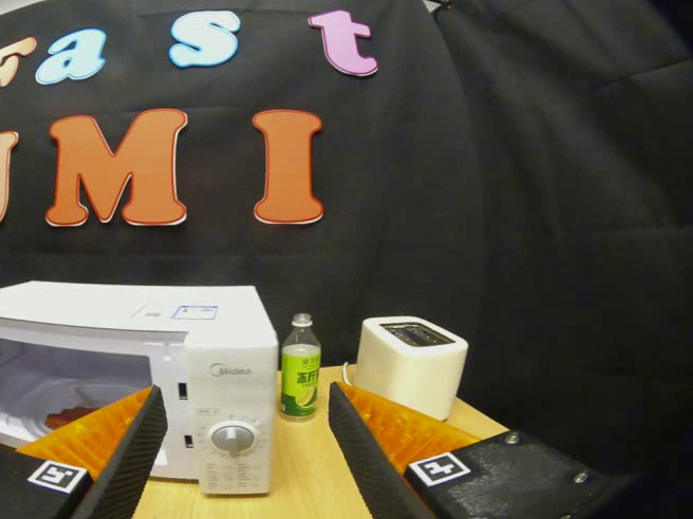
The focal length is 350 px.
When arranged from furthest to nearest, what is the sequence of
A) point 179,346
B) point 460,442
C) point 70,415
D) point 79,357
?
1. point 79,357
2. point 70,415
3. point 179,346
4. point 460,442

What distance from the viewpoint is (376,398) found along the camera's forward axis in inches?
5.37

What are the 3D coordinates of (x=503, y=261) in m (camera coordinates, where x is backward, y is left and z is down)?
(-0.836, -0.425, 0.011)

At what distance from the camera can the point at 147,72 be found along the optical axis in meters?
0.60

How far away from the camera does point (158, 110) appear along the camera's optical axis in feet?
2.02

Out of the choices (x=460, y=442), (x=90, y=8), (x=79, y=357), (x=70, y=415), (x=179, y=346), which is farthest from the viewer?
(x=90, y=8)

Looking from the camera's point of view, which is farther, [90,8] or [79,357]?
[90,8]

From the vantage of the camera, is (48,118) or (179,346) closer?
(179,346)

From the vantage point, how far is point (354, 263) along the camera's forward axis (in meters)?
0.79

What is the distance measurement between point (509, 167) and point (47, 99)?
4.030 feet

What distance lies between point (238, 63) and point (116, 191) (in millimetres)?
470

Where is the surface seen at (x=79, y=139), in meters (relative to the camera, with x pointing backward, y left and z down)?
(-0.551, 0.594, -0.321)

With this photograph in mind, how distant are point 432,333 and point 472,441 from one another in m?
0.44

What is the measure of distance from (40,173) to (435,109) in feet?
3.49

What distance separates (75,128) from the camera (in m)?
0.54

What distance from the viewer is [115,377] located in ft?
1.48

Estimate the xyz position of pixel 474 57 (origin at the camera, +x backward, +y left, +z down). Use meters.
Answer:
(-0.827, -0.463, -0.671)

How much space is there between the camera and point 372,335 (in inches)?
22.07

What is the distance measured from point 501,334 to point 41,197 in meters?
1.21

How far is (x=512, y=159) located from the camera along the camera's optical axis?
794 mm

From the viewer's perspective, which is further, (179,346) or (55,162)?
(55,162)

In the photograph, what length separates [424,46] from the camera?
2.803ft

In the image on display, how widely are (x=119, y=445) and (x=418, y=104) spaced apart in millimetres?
981
